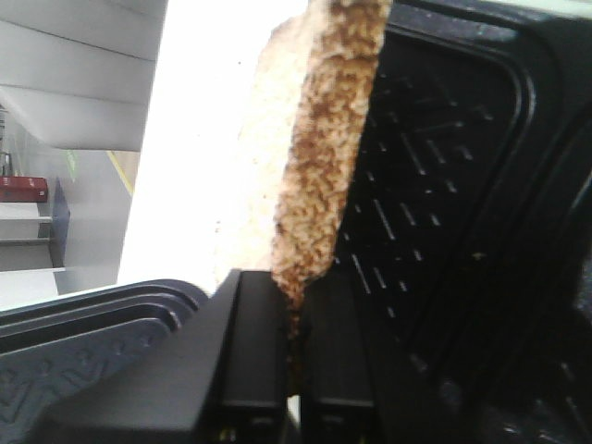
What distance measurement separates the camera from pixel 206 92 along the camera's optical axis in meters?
0.433

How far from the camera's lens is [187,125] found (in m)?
0.468

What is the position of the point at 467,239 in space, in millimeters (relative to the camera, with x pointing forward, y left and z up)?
(140, -52, -12)

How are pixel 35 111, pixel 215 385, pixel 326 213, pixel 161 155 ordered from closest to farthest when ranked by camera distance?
1. pixel 215 385
2. pixel 326 213
3. pixel 161 155
4. pixel 35 111

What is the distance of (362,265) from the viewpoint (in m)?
0.176

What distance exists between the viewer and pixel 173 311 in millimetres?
221

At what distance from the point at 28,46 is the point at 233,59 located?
3.052 ft

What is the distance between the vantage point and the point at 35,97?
109.6 centimetres

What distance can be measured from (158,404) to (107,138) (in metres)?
1.200

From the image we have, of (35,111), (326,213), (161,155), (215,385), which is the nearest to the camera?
(215,385)

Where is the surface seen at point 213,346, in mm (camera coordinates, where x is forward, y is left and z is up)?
(80, 15, -25)

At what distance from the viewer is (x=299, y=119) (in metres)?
0.100

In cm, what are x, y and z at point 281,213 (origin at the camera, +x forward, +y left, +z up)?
(10.4, 0.3, -0.3)

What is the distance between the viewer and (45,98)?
1.104 metres

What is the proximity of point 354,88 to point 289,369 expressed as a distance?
0.065 m

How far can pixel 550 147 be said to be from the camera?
121mm

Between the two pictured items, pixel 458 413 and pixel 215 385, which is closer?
pixel 215 385

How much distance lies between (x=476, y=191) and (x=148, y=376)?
0.349ft

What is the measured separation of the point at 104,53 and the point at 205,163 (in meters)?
0.896

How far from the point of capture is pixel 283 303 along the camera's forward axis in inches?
3.93

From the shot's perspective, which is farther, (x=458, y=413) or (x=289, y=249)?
(x=458, y=413)

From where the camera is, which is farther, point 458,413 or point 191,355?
point 458,413

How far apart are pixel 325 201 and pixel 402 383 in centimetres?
4.2
